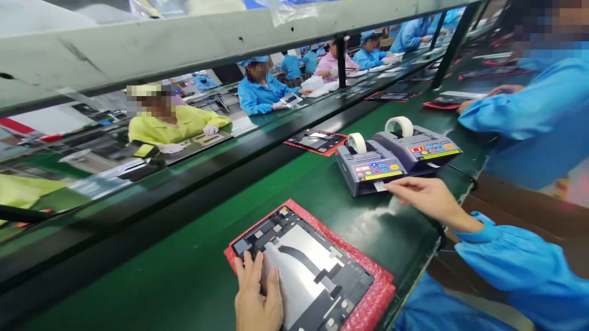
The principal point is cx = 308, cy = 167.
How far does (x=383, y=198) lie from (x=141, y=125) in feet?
4.47

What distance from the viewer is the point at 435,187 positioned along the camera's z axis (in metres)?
0.23

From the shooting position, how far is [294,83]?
410.3cm

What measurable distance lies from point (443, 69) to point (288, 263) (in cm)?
132.9

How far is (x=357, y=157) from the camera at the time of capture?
1.158 feet

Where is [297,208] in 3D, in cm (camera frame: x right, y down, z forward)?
(-2.7, 14.1, 36.9)

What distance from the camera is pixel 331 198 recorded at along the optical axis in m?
0.41

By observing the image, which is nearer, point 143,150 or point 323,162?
point 323,162

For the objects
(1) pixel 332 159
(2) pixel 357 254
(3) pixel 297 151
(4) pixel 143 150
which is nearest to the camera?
(2) pixel 357 254

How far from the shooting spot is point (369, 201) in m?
0.39

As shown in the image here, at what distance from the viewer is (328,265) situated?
0.26 meters

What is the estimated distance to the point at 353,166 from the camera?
32.1 centimetres

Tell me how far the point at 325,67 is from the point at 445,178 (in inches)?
71.43

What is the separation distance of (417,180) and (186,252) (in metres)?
0.60

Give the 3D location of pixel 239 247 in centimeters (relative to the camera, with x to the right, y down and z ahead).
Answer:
(-15.2, 23.8, 32.1)

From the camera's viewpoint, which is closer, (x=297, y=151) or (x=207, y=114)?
(x=297, y=151)

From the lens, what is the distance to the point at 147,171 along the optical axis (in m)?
0.74

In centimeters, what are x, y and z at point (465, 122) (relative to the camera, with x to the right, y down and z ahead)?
(53.9, -20.3, 49.2)

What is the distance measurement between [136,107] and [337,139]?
1.23 meters

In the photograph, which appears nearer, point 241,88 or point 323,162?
point 323,162

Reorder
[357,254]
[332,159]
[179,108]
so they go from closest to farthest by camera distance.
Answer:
1. [357,254]
2. [332,159]
3. [179,108]

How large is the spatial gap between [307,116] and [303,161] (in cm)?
86.2

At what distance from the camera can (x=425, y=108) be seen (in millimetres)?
711
